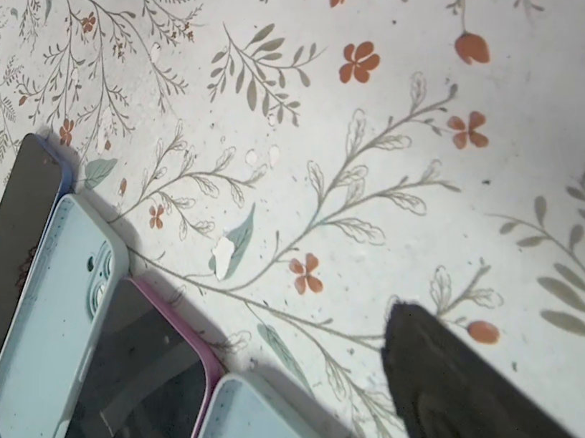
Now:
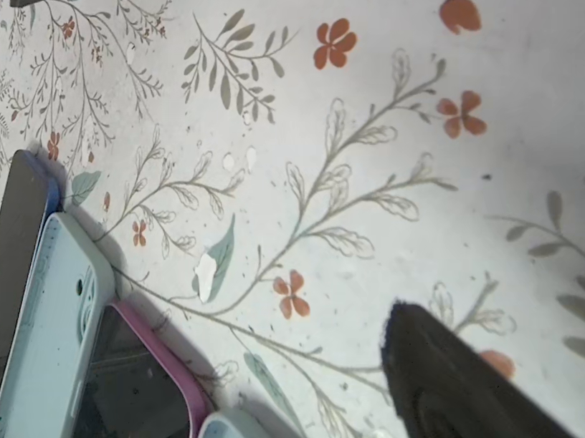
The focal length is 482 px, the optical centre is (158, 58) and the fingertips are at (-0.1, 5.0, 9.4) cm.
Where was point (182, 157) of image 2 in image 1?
[204, 150]
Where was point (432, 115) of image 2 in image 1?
[443, 129]
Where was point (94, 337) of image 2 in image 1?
[106, 310]
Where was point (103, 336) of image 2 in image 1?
[115, 309]
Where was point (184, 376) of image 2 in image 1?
[199, 345]
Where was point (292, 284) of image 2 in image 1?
[307, 265]
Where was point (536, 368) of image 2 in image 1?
[517, 335]
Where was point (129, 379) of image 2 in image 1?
[128, 340]
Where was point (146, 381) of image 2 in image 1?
[153, 343]
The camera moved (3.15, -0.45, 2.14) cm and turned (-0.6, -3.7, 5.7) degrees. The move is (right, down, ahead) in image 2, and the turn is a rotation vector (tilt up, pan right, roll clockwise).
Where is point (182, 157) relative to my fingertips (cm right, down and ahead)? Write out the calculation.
Same point in image 1: (204, 150)
Lens distortion: small
Without the rotation = (204, 150) rotated by (0.6, 3.7, -5.7) degrees = (244, 139)
Parallax in x = 244 − 182 = 62 px
Pixels from centre = 244 − 158 = 86 px
Depth = (focal length × move right − pixels from centre × move ahead) / parallax = (482 × 3.15 − 86 × 2.14) / 62 = (1518.3 − 184.04) / 62 = 1334.26 / 62 = 21.5 cm
Right of the camera ≈ 1.1 cm
Down from the camera ≈ 4.2 cm
From the fingertips = (right, down, depth) − fingertips = (1.1, 4.2, 21.5) − (-0.1, 5.0, 9.4) = (1.2, -0.8, 12.1) cm
Would closing now pinch that exact spot? no
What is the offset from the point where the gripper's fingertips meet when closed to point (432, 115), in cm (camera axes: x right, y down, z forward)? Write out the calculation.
Same point in image 1: (443, 129)
Lens distortion: small
Without the rotation = (443, 129) rotated by (0.6, 3.7, -5.7) degrees = (492, 95)
Parallax in x = 492 − 432 = 60 px
Pixels from centre = 492 − 158 = 334 px
Depth = (focal length × move right − pixels from centre × move ahead) / parallax = (482 × 3.15 − 334 × 2.14) / 60 = (1518.3 − 714.76) / 60 = 803.54 / 60 = 13.4 cm
Right of the camera = (x − centre x) × depth / focal length = (432 − 158) × 13.4 / 482 = 7.6 cm
Down from the camera = (y − centre y) × depth / focal length = (115 − 58) × 13.4 / 482 = 1.6 cm
From the fingertips = (right, down, depth) − fingertips = (7.6, 1.6, 13.4) − (-0.1, 5.0, 9.4) = (7.7, -3.4, 4.0) cm
Would closing now pinch that exact spot? no
